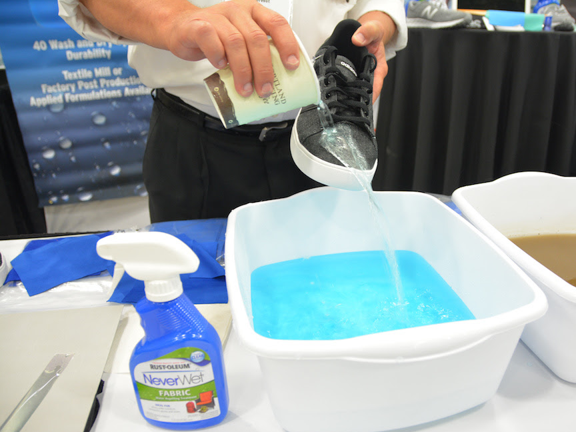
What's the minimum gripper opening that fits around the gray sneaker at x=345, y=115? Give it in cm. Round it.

About 11 centimeters

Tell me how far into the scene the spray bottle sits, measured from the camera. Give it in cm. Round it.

About 56 centimeters

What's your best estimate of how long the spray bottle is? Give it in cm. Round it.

About 21 centimeters

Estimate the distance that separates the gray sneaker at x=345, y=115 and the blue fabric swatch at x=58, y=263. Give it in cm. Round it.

About 50 centimeters

